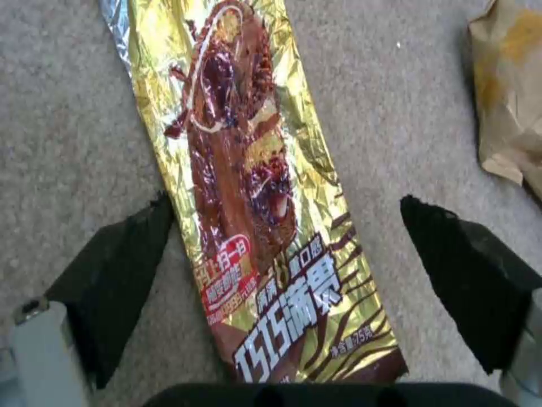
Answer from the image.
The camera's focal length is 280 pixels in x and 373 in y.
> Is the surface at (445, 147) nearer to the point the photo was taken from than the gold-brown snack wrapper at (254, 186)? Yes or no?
no
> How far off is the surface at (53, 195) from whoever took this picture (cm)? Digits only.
10.0
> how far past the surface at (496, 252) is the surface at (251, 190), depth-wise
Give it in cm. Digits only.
3.7
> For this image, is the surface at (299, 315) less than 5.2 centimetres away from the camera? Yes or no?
no
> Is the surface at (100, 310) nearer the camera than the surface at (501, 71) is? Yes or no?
yes
